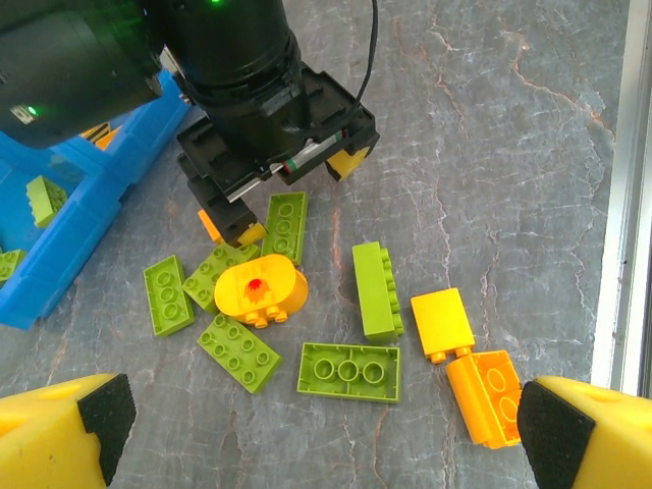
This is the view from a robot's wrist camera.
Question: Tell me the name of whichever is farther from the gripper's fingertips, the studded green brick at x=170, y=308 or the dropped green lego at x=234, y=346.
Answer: studded green brick

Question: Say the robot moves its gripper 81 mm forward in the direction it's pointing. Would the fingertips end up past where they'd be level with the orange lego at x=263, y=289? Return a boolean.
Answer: False

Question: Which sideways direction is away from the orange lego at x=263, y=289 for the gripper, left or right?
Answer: right

